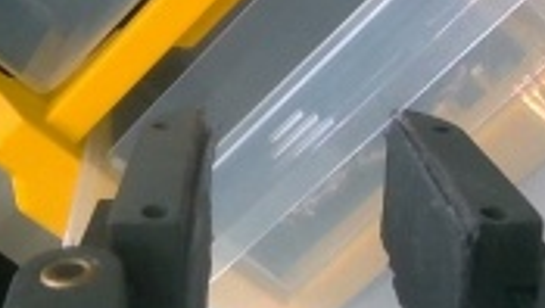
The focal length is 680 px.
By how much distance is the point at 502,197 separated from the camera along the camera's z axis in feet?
0.244

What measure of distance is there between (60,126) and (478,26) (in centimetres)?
12.2

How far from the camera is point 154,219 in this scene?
69mm

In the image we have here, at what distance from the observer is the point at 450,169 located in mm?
80

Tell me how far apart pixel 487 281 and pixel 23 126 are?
0.454 ft

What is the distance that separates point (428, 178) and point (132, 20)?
4.73 inches

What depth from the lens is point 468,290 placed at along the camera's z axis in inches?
2.83

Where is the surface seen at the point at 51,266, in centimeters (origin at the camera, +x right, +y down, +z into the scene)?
(-2.2, 1.1, 6.6)

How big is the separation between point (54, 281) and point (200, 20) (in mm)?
126

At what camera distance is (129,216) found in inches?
2.77

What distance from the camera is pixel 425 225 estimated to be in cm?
8.3

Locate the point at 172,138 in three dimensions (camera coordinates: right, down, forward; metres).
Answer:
(-0.013, -0.002, 0.089)

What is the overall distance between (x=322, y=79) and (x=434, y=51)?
0.67 inches

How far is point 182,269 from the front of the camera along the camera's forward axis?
7.0cm

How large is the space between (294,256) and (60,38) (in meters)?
0.096

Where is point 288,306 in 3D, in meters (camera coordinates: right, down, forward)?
(0.005, 0.049, 0.220)

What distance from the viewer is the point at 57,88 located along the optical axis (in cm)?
18.6

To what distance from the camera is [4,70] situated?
18.2 centimetres
